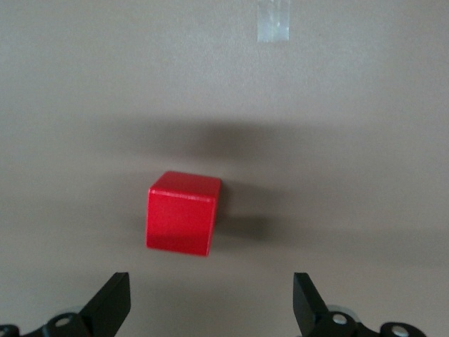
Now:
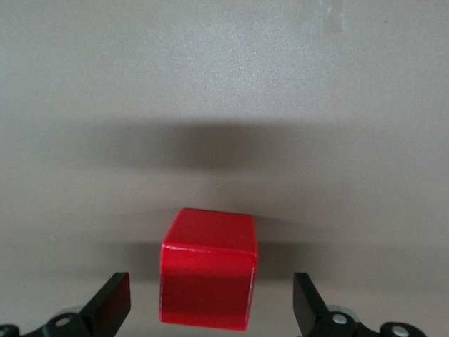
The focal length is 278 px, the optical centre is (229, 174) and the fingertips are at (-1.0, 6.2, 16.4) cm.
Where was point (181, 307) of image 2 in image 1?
[161, 236]
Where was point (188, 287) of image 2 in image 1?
[167, 222]
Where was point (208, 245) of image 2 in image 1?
[183, 192]
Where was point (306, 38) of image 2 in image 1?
[261, 45]
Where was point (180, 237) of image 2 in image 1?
[163, 187]
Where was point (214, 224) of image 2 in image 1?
[189, 181]
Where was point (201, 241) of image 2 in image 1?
[178, 189]
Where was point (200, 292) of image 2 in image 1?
[175, 225]
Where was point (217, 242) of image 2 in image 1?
[189, 191]
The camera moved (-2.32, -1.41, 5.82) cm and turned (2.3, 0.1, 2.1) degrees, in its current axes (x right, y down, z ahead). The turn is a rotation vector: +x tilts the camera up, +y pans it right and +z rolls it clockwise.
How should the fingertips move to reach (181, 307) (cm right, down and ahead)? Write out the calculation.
Same point in image 1: (161, 236)
Lens distortion: small
With the camera's turn undone = (161, 236) rotated by (-2.3, -0.1, -2.1) degrees = (162, 250)
Shift in y = 250 - 307 = -57 px
Pixels from centre = 250 - 174 = 76 px
Depth = (focal length * move down - pixels from centre * move ahead) / shift = (278 * (-1.41) - 76 * 5.82) / (-57) = (-391.98 - 442.32) / (-57) = -834.3 / (-57) = 14.6 cm
Right of the camera = (x - centre x) * depth / focal length = (181 - 229) * 14.6 / 278 = -2.5 cm
Down from the camera = (y - centre y) * depth / focal length = (307 - 174) * 14.6 / 278 = 7.0 cm
From the fingertips = (right, down, depth) - fingertips = (-2.5, 7.0, 14.6) - (-1.0, 6.2, 16.4) = (-1.5, 0.8, -1.8) cm
Is that point where the fingertips would close? yes
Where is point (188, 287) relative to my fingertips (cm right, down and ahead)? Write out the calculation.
Same point in image 1: (167, 222)
Lens distortion: small
With the camera's turn undone = (167, 222) rotated by (-2.3, -0.1, -2.1) degrees = (168, 236)
Shift in y = 236 - 287 = -51 px
Pixels from centre = 236 - 174 = 62 px
Depth = (focal length * move down - pixels from centre * move ahead) / shift = (278 * (-1.41) - 62 * 5.82) / (-51) = (-391.98 - 360.84) / (-51) = -752.82 / (-51) = 14.8 cm
Right of the camera = (x - centre x) * depth / focal length = (188 - 229) * 14.8 / 278 = -2.2 cm
Down from the camera = (y - centre y) * depth / focal length = (287 - 174) * 14.8 / 278 = 6.0 cm
From the fingertips = (right, down, depth) - fingertips = (-2.2, 6.0, 14.8) - (-1.0, 6.2, 16.4) = (-1.2, -0.2, -1.6) cm
Is that point where the fingertips would close? yes
